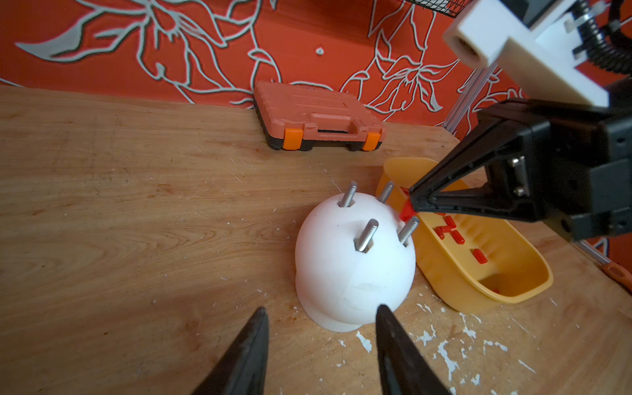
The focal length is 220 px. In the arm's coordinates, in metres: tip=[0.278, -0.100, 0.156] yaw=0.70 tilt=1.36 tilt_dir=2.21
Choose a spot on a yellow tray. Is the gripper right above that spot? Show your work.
Yellow tray: at (516, 275)
Going straight down, the gripper lands at: (277, 393)
Error right in the image ≈ 0.320 m
Error up in the image ≈ 0.129 m
Image right, in the arm's axes = (cos(yaw), sin(yaw)) = (cos(0.70), sin(0.70)) = (0.765, 0.644)
Image up, in the arm's axes = (-sin(yaw), cos(yaw)) = (-0.644, 0.765)
Move = error right × image right + error up × image up = 0.320 × (0.765, 0.644) + 0.129 × (-0.644, 0.765) = (0.162, 0.305) m
Target = tip + move = (0.278, -0.100) + (0.162, 0.305) = (0.440, 0.205) m
Distance to move = √(0.162² + 0.305²) = 0.345 m
Lined up (within 0.02 m)? 0.345 ≥ 0.02, so no
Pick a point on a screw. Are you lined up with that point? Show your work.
Screw: at (365, 237)
Going straight down, the gripper lands at: (277, 393)
Error right in the image ≈ 0.041 m
Error up in the image ≈ 0.065 m
Image right, in the arm's axes = (cos(yaw), sin(yaw)) = (cos(0.70), sin(0.70)) = (0.765, 0.644)
Image up, in the arm's axes = (-sin(yaw), cos(yaw)) = (-0.644, 0.765)
Move = error right × image right + error up × image up = 0.041 × (0.765, 0.644) + 0.065 × (-0.644, 0.765) = (-0.010, 0.076) m
Target = tip + move = (0.278, -0.100) + (-0.010, 0.076) = (0.268, -0.024) m
Distance to move = √((-0.010)² + 0.076²) = 0.077 m
Lined up (within 0.02 m)? 0.077 ≥ 0.02, so no
